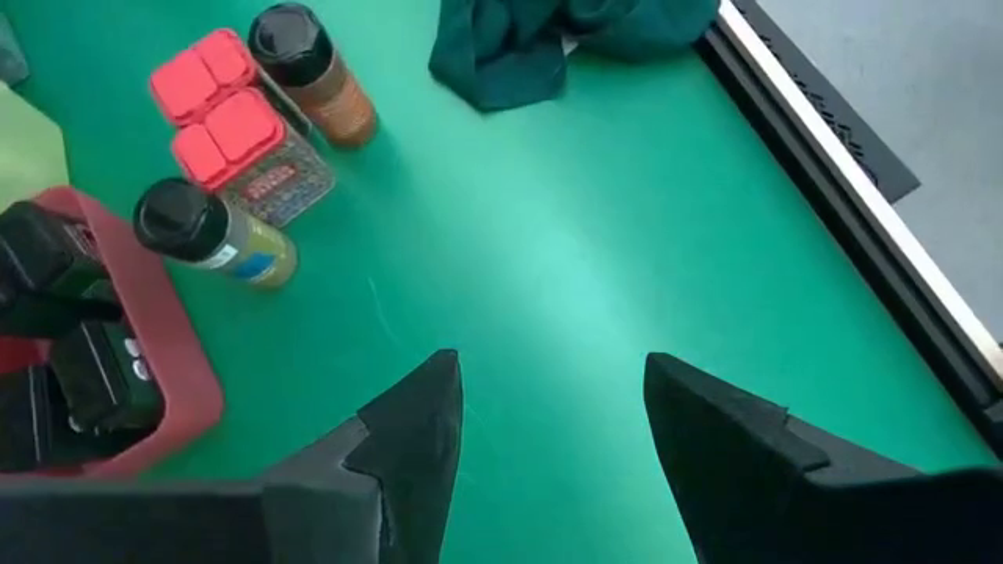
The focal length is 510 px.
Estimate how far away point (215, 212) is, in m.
0.283
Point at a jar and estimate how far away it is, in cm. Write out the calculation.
Location: (245, 155)
Edge pixels: (205, 114), (299, 213)
Size in the image = sqrt((299 - 205)^2 + (213 - 114)^2) = 137 px
Actual size ≈ 8.9 cm
Distance from the camera = focal length * actual size / size in the image = 510 * 8.9 / 137 = 33.1 cm
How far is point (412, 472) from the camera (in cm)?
6.8
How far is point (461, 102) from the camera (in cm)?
39.6
